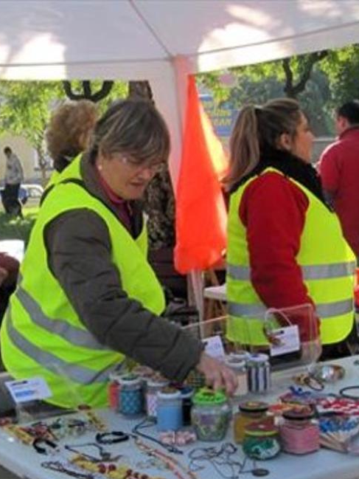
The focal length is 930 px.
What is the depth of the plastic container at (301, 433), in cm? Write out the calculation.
Opposite edges: (299, 405), (299, 455)
Actual span ≈ 11.1 cm
Span in pixels = 455 − 405 = 50 px
Depth = focal length × actual span / span in pixels = 930 × 11.1 / 50 = 206.5 cm
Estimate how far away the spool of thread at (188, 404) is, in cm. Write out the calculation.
Opposite edges: (187, 387), (189, 425)
Actual span ≈ 9.2 cm
Span in pixels = √((189 − 187)² + (425 − 387)²) = 38 px
Depth = focal length × actual span / span in pixels = 930 × 9.2 / 38 = 225.2 cm
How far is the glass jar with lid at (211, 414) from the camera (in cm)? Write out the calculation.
Opposite edges: (209, 388), (209, 442)
Actual span ≈ 12.4 cm
Span in pixels = 442 − 388 = 54 px
Depth = focal length × actual span / span in pixels = 930 × 12.4 / 54 = 213.6 cm
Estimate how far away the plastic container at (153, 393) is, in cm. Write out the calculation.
Opposite edges: (162, 378), (147, 416)
Actual span ≈ 9.9 cm
Span in pixels = √((162 − 147)² + (416 − 378)²) = 41 px
Depth = focal length × actual span / span in pixels = 930 × 9.9 / 41 = 224.6 cm
